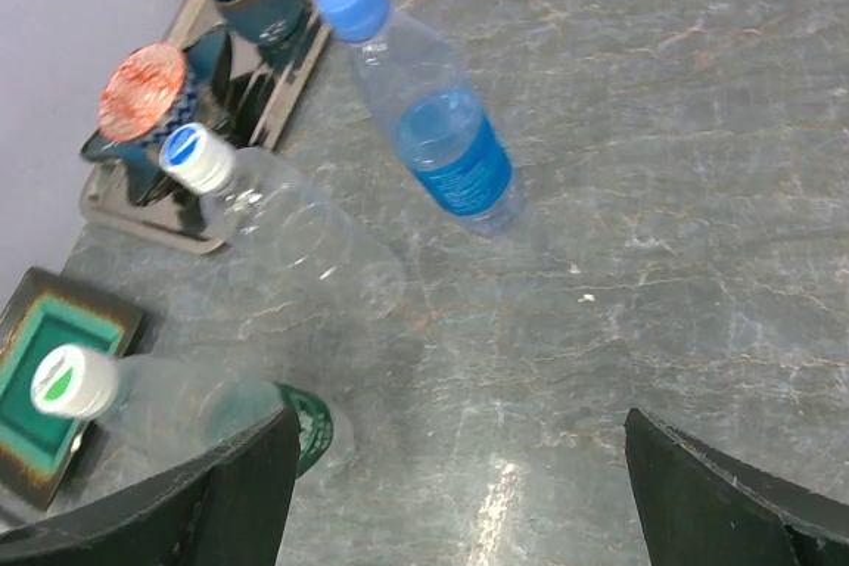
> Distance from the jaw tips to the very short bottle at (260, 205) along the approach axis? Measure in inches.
7.9in
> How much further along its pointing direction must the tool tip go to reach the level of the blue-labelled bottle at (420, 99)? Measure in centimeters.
23.9cm
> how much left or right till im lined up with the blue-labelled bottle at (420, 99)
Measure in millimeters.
24mm left
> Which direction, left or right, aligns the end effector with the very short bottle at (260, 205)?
left
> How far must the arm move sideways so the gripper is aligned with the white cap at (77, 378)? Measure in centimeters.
17.4cm left
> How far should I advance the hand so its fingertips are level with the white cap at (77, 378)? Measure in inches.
3.0in
